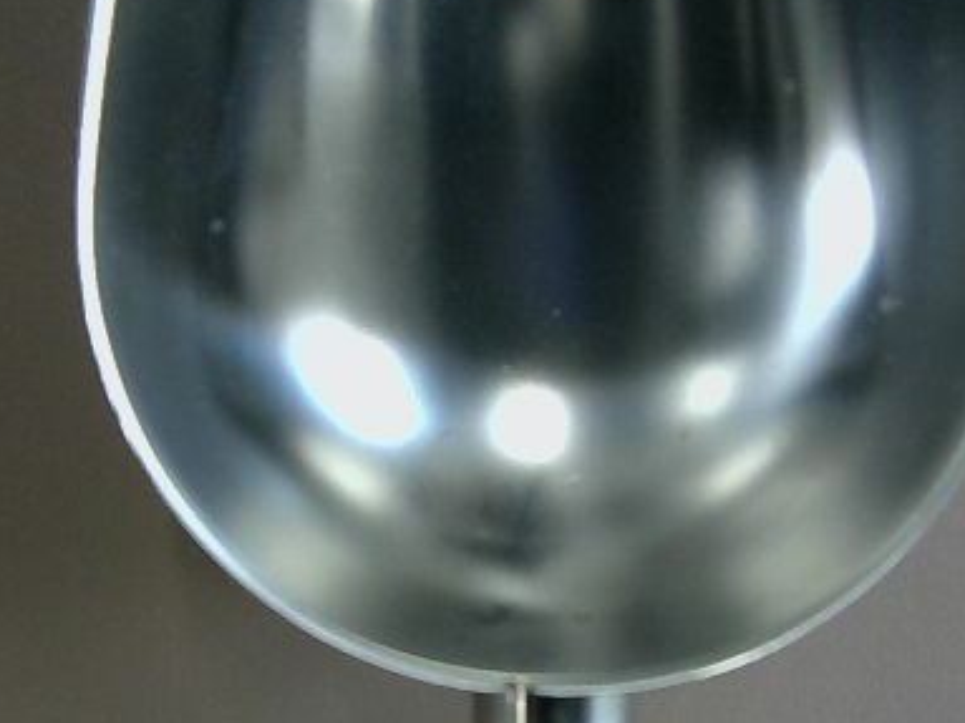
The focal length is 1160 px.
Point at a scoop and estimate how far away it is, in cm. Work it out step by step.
Position in the image: (558, 240)
Opposite edges: (154, 483), (956, 483)
Size in pixels = 956 - 154 = 802 px
Actual size: about 9.3 cm
Depth = focal length * actual size / size in pixels = 1160 * 9.3 / 802 = 13.5 cm
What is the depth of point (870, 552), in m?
0.132
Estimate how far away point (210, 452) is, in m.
0.130
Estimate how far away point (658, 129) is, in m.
0.134
